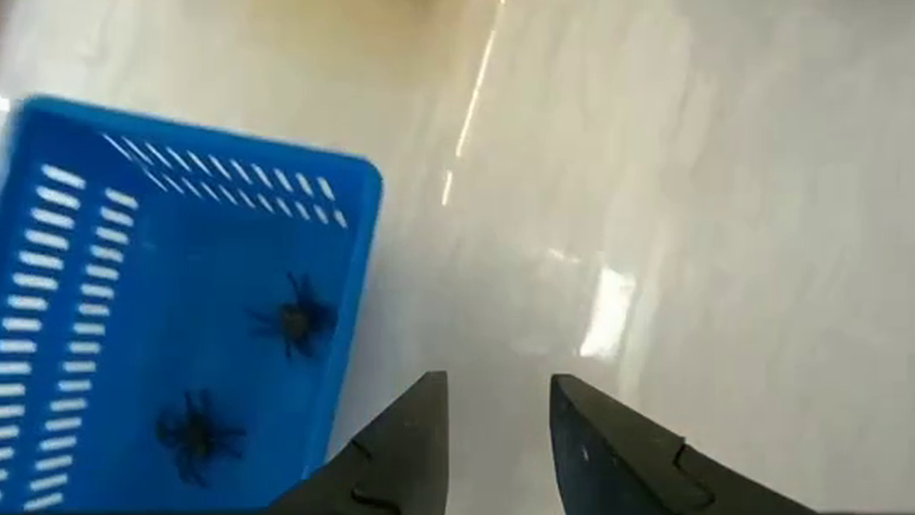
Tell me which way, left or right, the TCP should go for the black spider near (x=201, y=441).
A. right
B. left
B.
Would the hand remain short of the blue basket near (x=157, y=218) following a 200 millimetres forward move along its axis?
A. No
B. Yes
A.
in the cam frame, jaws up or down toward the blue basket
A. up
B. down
A.
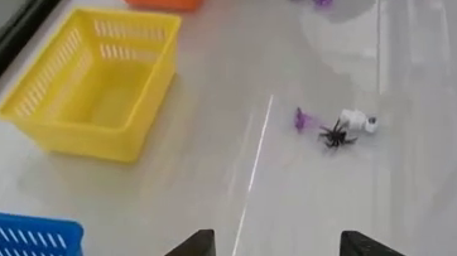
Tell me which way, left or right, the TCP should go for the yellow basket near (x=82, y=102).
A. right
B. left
B.
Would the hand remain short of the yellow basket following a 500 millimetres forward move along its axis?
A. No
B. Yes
A.
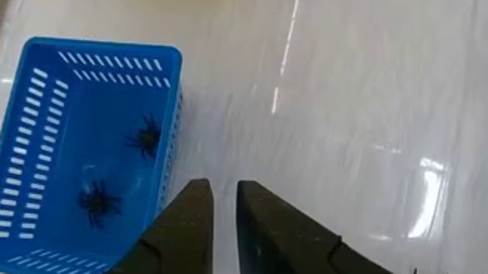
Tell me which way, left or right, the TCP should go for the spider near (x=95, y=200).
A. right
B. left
B.
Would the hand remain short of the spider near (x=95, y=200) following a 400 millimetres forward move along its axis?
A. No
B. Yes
A.
